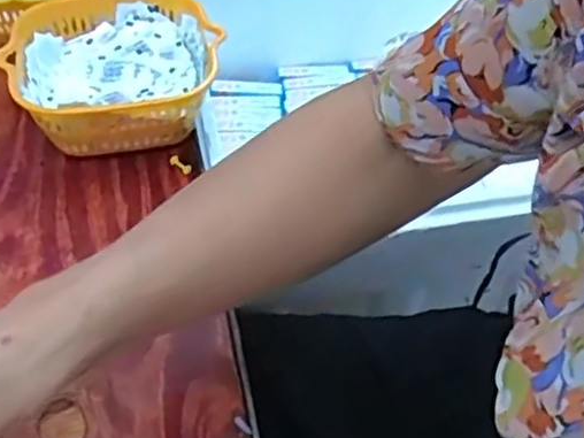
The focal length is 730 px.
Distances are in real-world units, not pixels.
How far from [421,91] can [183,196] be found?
0.120m

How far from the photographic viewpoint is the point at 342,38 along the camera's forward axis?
35.64 inches

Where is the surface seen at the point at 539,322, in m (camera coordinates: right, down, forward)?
(0.104, 0.043, 0.315)

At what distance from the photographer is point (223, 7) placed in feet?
2.758

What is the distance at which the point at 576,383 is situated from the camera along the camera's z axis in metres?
0.288

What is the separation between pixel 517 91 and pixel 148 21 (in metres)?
0.320

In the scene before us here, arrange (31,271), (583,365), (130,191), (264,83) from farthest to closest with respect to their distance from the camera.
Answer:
(264,83), (130,191), (31,271), (583,365)

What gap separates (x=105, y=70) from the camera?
1.674 feet

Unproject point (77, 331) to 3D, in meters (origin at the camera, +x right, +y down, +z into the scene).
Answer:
(-0.086, 0.045, 0.286)

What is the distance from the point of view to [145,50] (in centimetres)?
52.5

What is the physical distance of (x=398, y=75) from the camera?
1.117ft

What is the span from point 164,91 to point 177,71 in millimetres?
21

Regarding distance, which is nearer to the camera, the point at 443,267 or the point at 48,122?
the point at 48,122

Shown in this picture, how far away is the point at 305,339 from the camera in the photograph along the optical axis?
1.815 feet

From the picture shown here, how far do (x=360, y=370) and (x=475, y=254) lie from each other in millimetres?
165

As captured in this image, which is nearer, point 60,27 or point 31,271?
point 31,271

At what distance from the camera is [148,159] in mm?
496

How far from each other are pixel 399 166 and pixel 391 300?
296 millimetres

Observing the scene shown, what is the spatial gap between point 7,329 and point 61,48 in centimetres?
30.8

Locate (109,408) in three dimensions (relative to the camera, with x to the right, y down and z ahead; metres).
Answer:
(-0.094, 0.098, 0.370)

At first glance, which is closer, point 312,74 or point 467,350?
point 467,350

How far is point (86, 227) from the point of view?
45.3 cm

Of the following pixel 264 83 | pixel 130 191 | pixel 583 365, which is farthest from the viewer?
pixel 264 83
